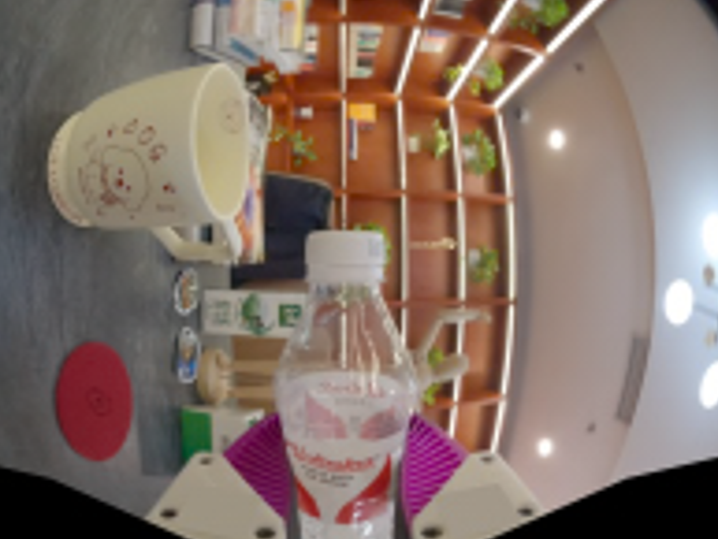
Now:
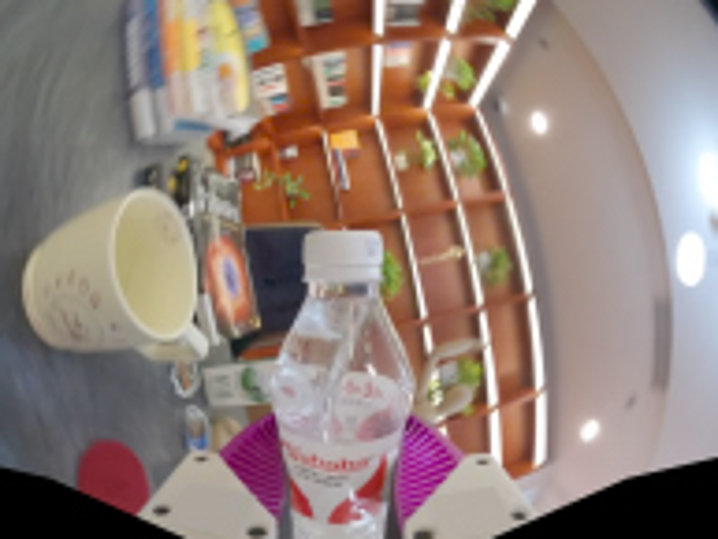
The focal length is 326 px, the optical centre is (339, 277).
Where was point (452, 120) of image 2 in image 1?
[471, 116]
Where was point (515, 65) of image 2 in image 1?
[545, 79]
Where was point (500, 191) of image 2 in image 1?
[503, 195]
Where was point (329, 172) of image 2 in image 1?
[340, 139]
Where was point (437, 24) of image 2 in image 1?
[479, 23]
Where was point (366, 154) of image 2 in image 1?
[380, 129]
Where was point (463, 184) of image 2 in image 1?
[468, 179]
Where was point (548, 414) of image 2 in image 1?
[505, 422]
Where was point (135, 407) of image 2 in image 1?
[133, 312]
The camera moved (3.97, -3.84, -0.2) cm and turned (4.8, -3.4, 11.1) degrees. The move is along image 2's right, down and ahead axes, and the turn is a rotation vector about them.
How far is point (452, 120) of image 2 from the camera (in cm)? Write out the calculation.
Same point in image 1: (471, 116)
Lens distortion: too large to triangulate
Depth by eye ≈ 239.1 cm
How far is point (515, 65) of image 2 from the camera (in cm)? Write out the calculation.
Same point in image 1: (545, 79)
Lens distortion: too large to triangulate
Depth by eye ≈ 171.2 cm
